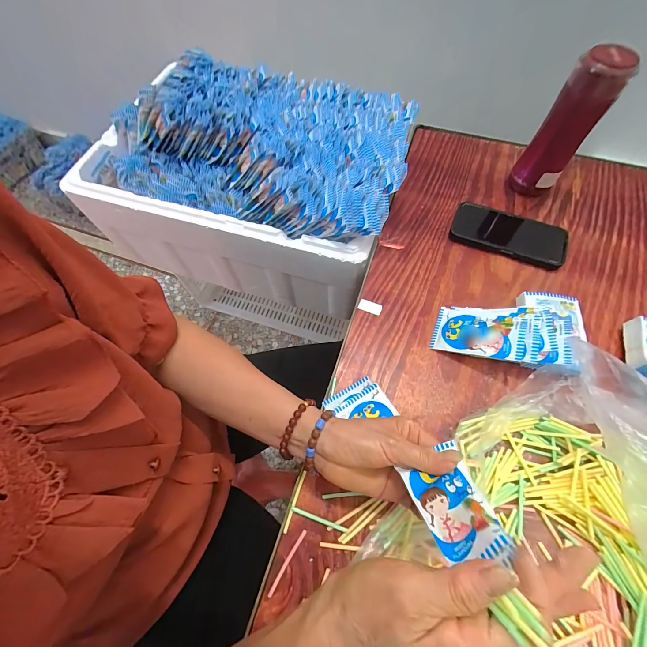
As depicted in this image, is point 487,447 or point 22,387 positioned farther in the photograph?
point 487,447

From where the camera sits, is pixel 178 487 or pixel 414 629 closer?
pixel 414 629

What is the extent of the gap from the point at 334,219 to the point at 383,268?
4.10 inches

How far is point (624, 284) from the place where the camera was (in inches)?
17.62

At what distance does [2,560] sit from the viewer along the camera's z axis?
0.16m

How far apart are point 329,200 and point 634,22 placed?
52.0cm

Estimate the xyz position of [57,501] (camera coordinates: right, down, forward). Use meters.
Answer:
(-0.166, 0.111, 0.191)

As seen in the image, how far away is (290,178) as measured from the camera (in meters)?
0.47

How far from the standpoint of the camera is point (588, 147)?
0.56 m

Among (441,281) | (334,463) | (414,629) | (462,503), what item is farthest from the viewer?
(441,281)

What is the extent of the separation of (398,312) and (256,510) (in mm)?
376

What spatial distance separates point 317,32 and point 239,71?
288 millimetres

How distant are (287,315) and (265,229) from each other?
652 mm

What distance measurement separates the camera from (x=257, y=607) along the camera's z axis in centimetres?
29.1

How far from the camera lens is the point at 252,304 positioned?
3.834ft

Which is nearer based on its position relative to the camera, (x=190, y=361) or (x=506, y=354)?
(x=190, y=361)

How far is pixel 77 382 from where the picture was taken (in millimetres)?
202

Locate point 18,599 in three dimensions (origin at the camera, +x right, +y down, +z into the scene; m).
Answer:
(-0.163, 0.147, 0.163)

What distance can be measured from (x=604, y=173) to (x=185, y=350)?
0.75m

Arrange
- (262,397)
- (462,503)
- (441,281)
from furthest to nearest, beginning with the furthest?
(441,281)
(262,397)
(462,503)

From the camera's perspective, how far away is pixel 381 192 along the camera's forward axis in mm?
458

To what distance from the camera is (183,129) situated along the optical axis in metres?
0.57

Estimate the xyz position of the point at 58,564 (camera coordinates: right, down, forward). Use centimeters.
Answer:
(-15.8, 14.3, 18.2)
